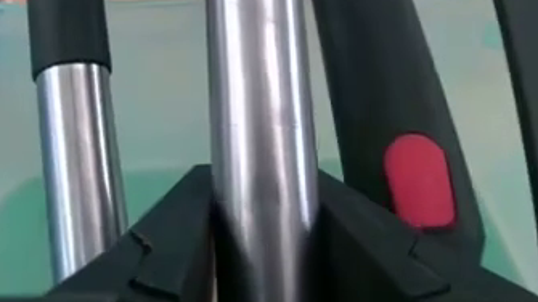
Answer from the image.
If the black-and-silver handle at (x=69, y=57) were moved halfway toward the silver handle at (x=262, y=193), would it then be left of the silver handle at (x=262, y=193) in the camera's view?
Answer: yes
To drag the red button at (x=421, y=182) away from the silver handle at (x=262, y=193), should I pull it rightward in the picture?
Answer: yes
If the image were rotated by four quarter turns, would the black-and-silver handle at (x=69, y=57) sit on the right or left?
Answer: left
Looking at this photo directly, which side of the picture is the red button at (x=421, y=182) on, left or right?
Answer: right
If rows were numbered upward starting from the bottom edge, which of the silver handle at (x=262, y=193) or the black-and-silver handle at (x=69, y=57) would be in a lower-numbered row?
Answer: the silver handle
